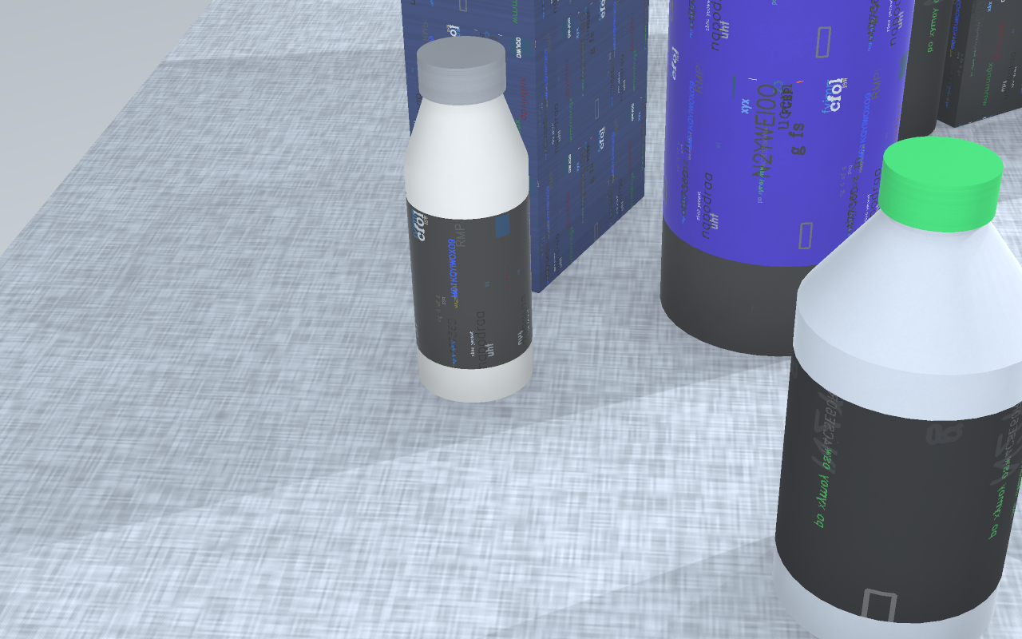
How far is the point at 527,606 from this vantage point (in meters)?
0.444

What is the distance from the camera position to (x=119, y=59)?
284.7 cm

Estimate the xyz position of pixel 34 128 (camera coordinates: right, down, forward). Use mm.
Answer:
(-849, -341, 2574)

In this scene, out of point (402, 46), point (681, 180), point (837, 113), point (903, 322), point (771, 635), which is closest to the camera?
point (903, 322)

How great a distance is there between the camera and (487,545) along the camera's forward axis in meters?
0.469

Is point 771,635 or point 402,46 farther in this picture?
point 402,46

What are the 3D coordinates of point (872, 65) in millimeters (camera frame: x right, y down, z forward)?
(126, -89, 503)

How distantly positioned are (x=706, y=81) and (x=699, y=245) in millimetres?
67

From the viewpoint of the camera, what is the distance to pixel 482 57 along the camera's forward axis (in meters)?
0.484

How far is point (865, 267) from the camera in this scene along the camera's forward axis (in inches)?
14.97

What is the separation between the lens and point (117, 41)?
2.930m

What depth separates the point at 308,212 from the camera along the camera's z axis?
0.673 m

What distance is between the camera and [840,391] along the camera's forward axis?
0.385 meters

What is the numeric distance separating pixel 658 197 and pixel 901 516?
30.6cm

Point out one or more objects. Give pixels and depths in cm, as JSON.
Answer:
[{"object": "bottle", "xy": [469, 225], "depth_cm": 49.9}]

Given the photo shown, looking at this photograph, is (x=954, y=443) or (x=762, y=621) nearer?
(x=954, y=443)

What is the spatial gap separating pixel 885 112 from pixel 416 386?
0.656 ft
